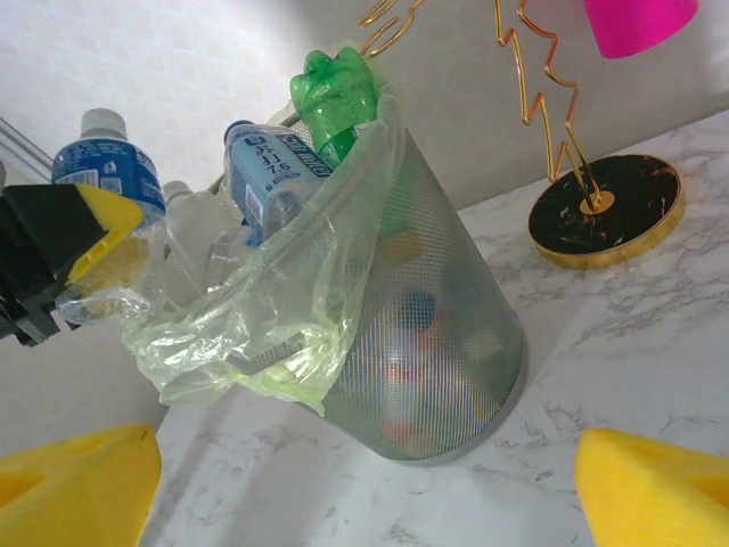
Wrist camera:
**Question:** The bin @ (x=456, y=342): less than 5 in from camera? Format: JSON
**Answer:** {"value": false}

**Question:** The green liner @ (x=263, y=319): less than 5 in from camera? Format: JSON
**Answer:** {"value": false}

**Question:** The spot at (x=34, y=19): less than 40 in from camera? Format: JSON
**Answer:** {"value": true}

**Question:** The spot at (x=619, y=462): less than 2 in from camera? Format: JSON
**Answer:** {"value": false}

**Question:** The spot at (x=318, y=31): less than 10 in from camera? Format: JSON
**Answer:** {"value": false}

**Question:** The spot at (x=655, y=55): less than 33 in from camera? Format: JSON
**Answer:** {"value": true}

